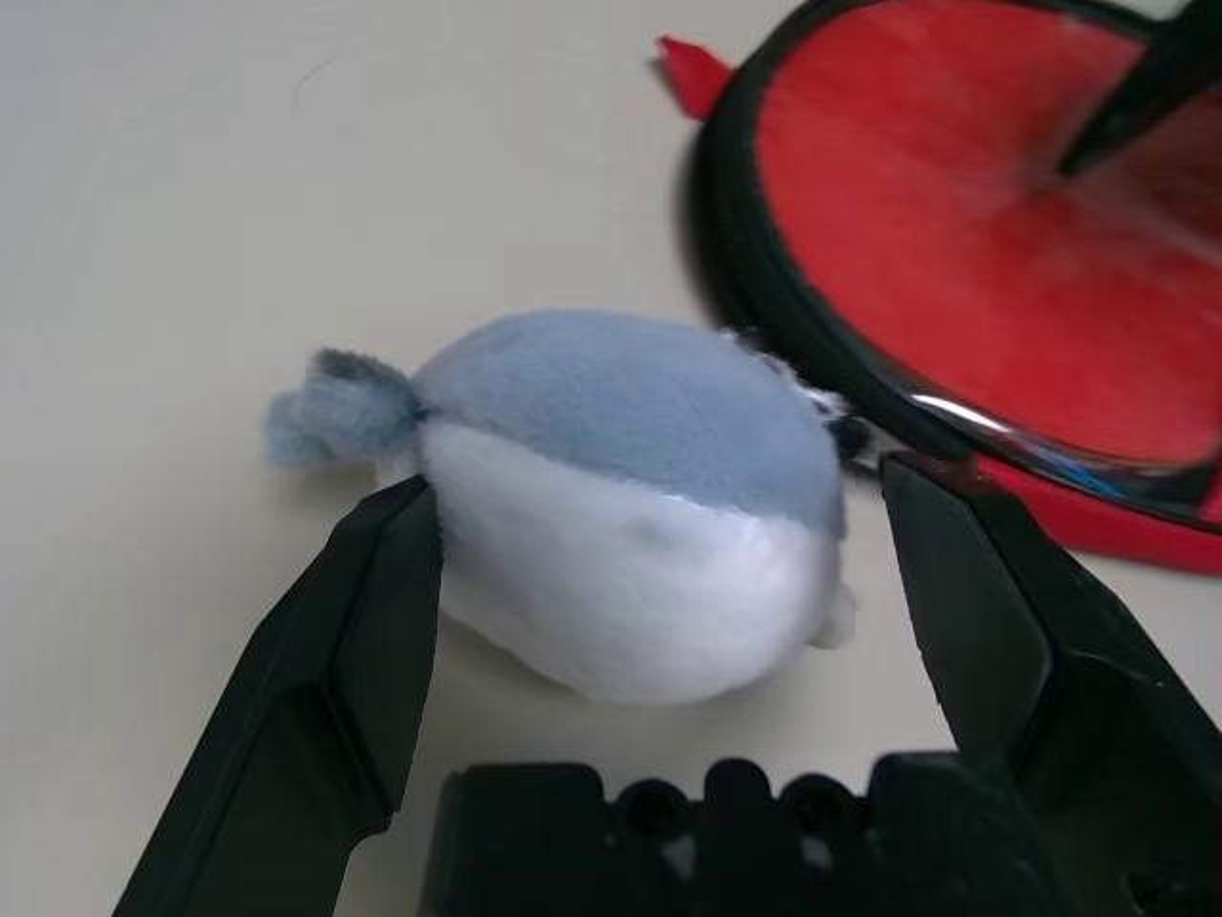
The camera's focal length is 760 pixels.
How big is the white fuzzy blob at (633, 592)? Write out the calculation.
Actual span ≈ 5.9 cm
Endpoints: (443, 538), (804, 641)
Span in the image = √((804 - 443)² + (641 - 538)²) = 375 px
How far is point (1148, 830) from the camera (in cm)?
6.7
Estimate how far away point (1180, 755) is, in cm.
6.4
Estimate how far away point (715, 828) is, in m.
0.06
